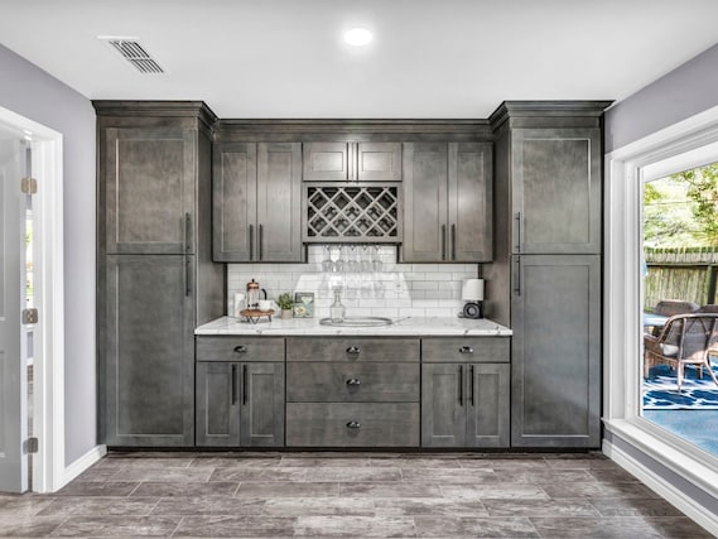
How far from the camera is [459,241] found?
3713 millimetres

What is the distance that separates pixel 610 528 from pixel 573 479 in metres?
0.55

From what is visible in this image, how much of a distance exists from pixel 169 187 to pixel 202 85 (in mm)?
754

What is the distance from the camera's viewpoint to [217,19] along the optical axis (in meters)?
2.20

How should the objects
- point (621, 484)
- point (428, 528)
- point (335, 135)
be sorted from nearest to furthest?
point (428, 528)
point (621, 484)
point (335, 135)

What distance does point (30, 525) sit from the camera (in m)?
2.47

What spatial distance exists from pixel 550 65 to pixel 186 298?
2703 mm

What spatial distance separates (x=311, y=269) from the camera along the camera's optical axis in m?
4.08

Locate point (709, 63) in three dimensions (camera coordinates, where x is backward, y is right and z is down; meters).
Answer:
(-2.50, 1.78, -1.04)

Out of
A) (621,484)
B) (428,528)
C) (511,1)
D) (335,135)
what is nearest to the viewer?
(511,1)

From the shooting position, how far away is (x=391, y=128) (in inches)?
144

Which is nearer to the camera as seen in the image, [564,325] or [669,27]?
[669,27]

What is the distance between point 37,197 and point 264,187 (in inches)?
57.6

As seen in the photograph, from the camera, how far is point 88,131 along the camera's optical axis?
10.6ft

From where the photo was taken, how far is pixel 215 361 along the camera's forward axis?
11.1 feet

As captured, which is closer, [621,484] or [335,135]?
[621,484]

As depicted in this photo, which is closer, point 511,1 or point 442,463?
point 511,1

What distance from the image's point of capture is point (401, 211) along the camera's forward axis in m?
3.72

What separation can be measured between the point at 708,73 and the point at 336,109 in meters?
2.16

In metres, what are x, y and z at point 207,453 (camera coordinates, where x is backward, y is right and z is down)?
(-3.40, -1.06, 1.29)

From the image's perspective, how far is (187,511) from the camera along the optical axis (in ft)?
8.60

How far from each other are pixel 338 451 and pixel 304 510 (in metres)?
0.79

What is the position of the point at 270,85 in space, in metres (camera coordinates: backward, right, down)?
(-2.98, -0.54, -1.13)
